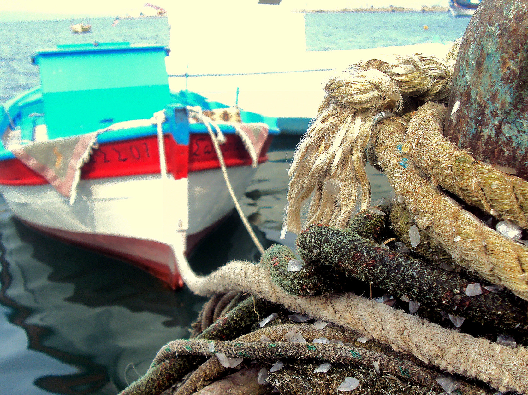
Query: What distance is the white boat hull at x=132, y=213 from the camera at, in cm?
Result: 337.2 cm
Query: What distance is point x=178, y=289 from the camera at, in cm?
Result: 329.2 cm
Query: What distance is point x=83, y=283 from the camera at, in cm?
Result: 331.2 cm
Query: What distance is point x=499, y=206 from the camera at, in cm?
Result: 112.1 cm
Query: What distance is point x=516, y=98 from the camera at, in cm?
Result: 112.1 cm
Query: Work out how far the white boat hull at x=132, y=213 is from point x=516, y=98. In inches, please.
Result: 102.4 in
